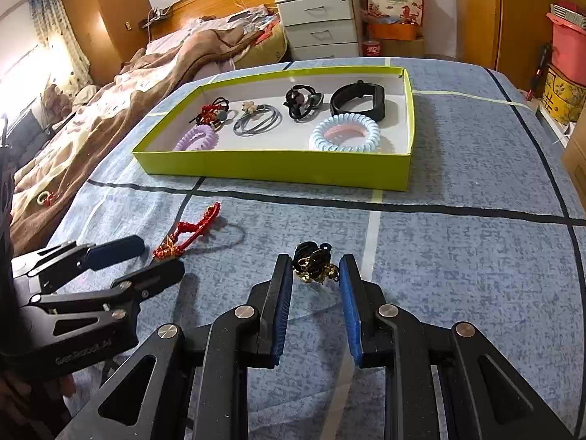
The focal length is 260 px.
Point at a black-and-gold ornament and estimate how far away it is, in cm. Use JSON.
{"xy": [314, 263], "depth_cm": 11.6}
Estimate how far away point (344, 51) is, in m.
1.186
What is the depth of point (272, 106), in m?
0.276
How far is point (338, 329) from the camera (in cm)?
11.9
